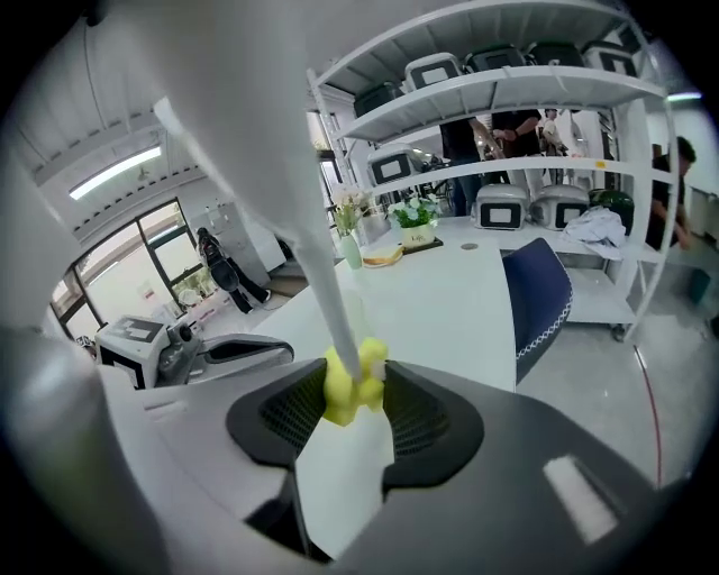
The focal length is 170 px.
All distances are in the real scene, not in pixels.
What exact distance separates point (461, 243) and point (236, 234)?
3584mm

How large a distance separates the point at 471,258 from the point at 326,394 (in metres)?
0.498

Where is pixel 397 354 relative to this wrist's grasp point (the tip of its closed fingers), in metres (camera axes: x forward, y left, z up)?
(0.149, -0.069, -0.066)

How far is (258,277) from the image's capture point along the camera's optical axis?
3.096 m

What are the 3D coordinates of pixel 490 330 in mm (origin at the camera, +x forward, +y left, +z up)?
(226, -211, -81)

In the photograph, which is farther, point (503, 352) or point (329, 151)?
point (329, 151)

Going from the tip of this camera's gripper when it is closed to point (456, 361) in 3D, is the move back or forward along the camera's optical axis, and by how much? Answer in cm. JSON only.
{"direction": "forward", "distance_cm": 10.2}

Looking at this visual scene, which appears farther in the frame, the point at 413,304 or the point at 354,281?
the point at 354,281

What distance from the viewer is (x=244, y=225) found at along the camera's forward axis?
112.39 inches

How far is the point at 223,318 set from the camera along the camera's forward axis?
2.535 metres

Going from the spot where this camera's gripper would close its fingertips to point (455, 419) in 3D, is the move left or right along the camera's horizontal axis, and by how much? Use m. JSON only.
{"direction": "right", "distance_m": 0.042}

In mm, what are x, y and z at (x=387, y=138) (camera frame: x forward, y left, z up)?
(1191, -242, 1217)

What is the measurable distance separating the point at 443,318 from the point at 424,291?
0.331ft

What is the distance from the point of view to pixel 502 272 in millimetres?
333

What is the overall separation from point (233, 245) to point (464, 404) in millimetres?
3694

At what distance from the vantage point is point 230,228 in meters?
2.700

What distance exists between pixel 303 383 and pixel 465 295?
1.138ft

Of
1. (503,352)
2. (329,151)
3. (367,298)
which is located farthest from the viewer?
(329,151)

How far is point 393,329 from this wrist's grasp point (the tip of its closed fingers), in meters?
0.216

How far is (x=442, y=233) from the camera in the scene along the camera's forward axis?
1018 mm

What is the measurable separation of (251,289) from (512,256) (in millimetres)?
3099

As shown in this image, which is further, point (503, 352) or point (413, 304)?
point (413, 304)

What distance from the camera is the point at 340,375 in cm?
9.8

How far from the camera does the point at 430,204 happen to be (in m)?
0.521

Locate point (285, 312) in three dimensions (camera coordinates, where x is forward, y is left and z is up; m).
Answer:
(0.496, 0.226, -0.100)

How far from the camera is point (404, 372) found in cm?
8.7

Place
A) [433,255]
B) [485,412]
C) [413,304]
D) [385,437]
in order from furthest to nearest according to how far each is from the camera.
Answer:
[433,255], [413,304], [385,437], [485,412]
